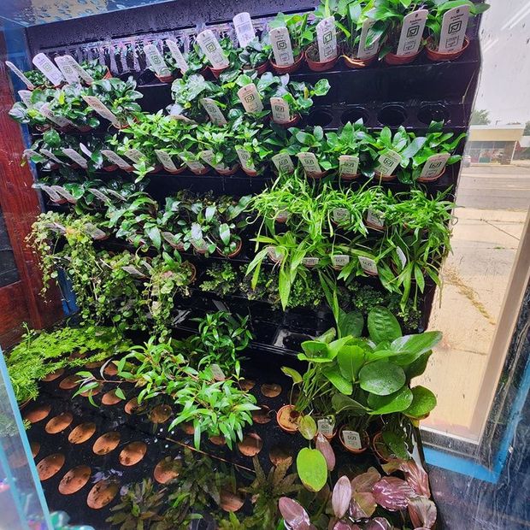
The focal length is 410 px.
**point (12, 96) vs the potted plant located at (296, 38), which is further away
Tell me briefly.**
I think point (12, 96).

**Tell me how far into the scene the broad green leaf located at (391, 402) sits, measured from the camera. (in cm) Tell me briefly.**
It's about 54.8 centimetres away.

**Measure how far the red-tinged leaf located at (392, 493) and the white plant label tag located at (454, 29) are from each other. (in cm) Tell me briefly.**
Roughly 58.1 centimetres.

